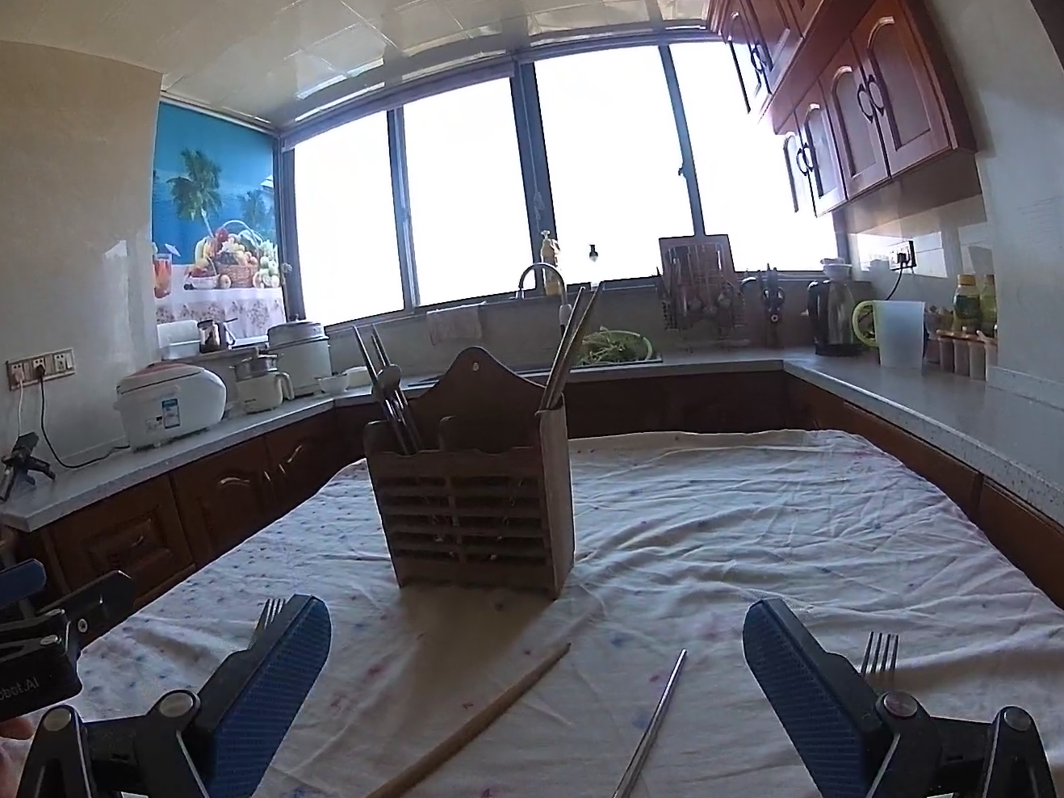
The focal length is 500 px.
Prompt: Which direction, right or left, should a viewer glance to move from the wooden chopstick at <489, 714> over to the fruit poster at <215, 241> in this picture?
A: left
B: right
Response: A

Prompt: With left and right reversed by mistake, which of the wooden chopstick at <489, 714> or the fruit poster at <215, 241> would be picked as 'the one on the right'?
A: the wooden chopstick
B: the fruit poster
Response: B

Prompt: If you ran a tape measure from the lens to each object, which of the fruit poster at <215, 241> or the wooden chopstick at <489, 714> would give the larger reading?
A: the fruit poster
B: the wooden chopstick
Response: A

